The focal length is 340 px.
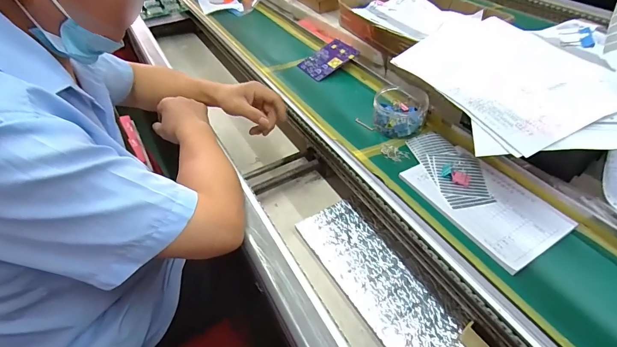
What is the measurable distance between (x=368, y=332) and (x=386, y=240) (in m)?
0.156

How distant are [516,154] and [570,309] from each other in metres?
0.190

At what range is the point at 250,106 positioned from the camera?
616 mm

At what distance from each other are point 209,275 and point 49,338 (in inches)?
10.56

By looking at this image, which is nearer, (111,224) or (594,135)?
(111,224)

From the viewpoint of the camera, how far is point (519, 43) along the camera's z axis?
0.573 meters

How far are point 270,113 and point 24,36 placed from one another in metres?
0.364

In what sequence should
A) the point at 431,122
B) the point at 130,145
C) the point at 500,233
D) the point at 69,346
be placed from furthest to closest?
the point at 130,145 > the point at 431,122 > the point at 69,346 > the point at 500,233

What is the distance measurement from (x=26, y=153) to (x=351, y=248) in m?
0.449

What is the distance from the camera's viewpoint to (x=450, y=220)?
1.551 feet

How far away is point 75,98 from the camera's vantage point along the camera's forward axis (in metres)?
0.404

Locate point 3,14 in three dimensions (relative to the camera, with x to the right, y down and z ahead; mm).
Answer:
(-305, -159, 335)

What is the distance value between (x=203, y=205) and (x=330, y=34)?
0.717 metres

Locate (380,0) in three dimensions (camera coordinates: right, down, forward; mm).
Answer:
(195, -467, 906)

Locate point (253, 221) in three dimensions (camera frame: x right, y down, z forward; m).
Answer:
(-0.079, 0.069, 0.487)

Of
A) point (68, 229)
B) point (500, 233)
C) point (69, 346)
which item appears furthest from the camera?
point (69, 346)

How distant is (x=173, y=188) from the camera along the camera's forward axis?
39.2cm

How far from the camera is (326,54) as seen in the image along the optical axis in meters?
0.816

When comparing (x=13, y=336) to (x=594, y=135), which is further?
(x=13, y=336)

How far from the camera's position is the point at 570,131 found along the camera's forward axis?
0.425m

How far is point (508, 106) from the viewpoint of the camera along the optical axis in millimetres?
469

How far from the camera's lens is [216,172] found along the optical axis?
18.09 inches

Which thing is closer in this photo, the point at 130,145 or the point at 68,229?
the point at 68,229
